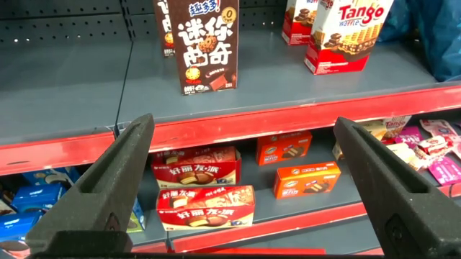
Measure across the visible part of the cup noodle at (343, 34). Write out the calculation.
True size ~ 11.2 cm
Edges: (312, 26), (374, 42)
Size in pixels = sqrt((374 - 312)**2 + (42 - 26)**2) = 64 px
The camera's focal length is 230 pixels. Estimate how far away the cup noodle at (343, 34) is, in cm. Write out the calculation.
Depth = focal length * true size / size in pixels = 230 * 11.2 / 64 = 40.2 cm
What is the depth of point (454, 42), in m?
0.37
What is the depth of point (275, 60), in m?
0.46
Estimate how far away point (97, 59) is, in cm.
45.6
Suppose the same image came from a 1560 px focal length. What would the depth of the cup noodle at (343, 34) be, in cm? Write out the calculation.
Depth = focal length * true size / size in pixels = 1560 * 11.2 / 64 = 273.0 cm
